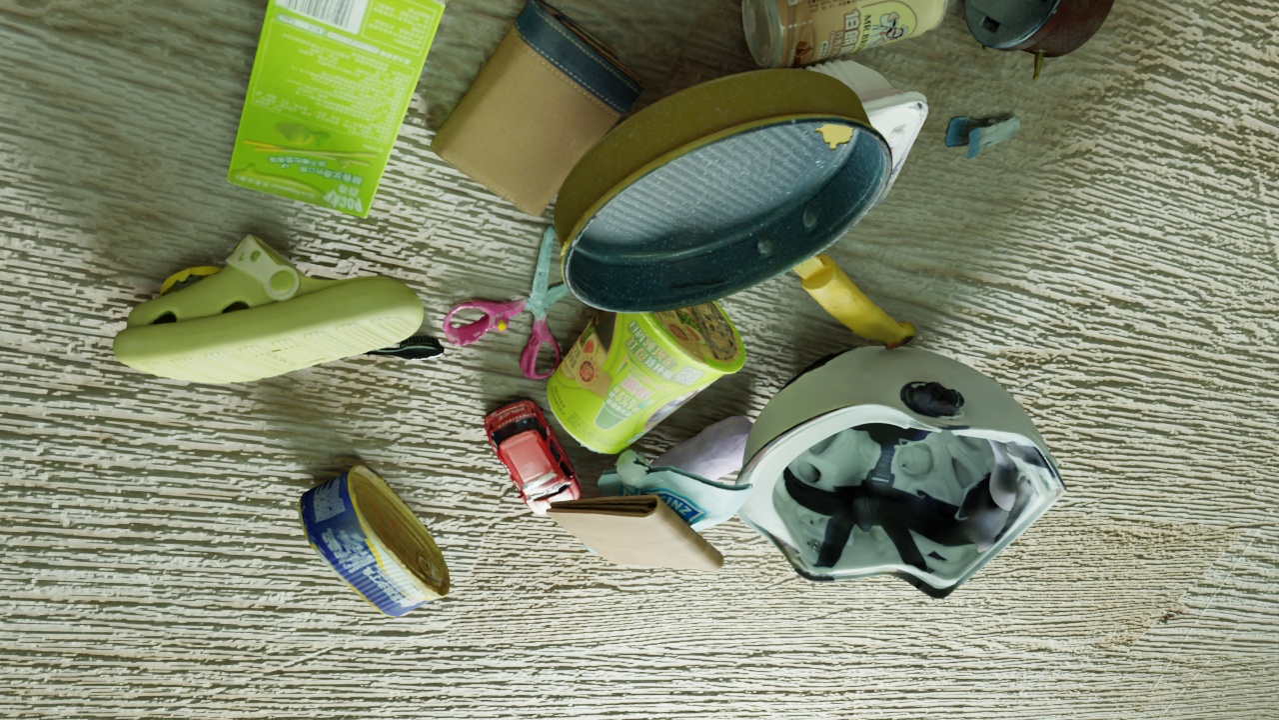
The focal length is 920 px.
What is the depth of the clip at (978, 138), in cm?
68.8
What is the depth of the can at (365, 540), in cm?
73.3
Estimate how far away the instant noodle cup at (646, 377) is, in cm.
67.9
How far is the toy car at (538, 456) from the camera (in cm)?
74.7
